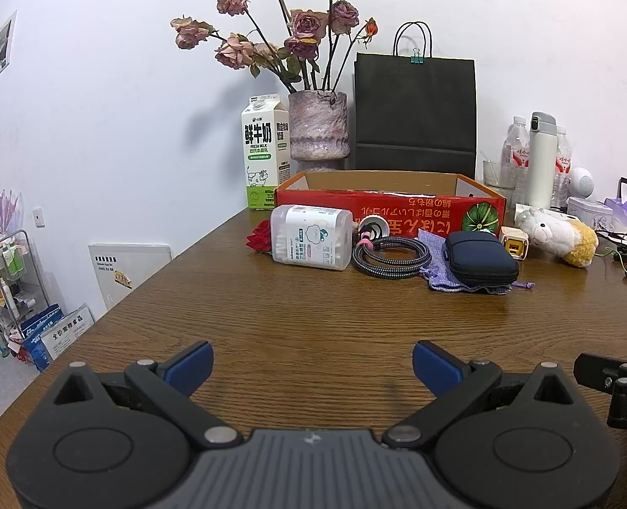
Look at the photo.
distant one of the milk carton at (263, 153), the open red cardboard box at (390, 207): milk carton
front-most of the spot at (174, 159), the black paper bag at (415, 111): black paper bag at (415, 111)
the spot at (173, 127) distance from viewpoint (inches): 31
